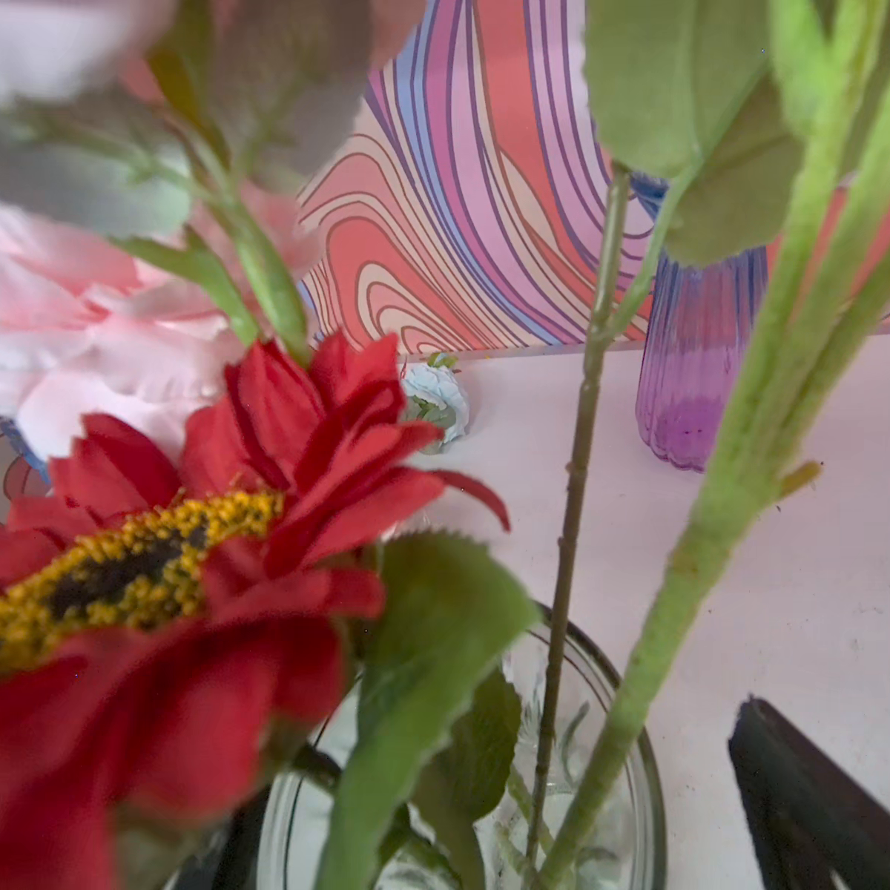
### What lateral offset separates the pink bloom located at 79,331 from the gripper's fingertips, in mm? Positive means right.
-72

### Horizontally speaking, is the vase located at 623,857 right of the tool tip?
yes

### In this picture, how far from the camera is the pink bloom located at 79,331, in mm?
87

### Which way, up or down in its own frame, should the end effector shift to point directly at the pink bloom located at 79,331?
up

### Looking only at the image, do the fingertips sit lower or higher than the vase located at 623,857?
higher

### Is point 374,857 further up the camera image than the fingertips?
no

